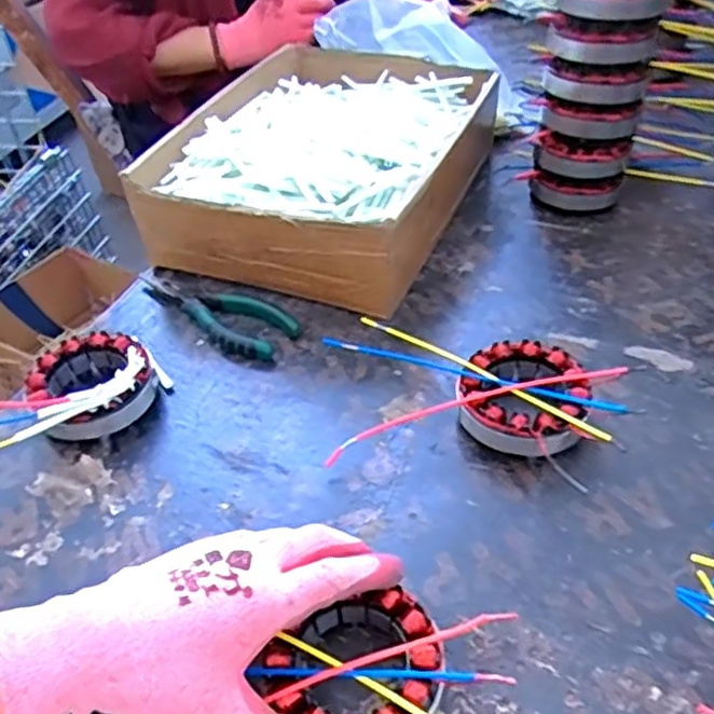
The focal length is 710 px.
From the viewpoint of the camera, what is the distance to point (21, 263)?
1.23 metres

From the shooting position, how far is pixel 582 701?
13.63 inches

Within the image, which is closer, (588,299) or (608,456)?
(608,456)

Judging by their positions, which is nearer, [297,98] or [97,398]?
[97,398]

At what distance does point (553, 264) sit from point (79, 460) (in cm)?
40.9

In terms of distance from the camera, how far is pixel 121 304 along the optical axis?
1.955 feet

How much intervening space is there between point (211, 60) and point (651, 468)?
0.76 m

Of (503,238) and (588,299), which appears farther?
(503,238)

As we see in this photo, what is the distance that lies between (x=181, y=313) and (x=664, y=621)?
40.4 centimetres

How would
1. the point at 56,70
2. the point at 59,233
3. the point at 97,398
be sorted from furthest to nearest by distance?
the point at 59,233 → the point at 56,70 → the point at 97,398

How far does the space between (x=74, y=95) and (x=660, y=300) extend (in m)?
0.94

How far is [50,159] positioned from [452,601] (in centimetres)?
114.7

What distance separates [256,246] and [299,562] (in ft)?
1.02

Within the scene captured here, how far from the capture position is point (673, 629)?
1.217 feet

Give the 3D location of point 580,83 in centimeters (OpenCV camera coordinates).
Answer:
(18.7, -22.9, 59.3)

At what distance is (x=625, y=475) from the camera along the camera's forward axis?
444 millimetres

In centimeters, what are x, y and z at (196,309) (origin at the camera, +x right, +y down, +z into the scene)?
(-12.8, -3.8, 56.7)

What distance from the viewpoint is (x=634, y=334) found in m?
0.54

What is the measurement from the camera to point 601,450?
456mm

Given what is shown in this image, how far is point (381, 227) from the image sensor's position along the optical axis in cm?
51.3

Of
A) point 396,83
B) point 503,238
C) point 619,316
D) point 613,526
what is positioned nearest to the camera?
point 613,526

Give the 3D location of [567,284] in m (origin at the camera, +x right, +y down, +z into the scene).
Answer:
(0.176, -0.061, 0.592)

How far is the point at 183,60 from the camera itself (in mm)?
911
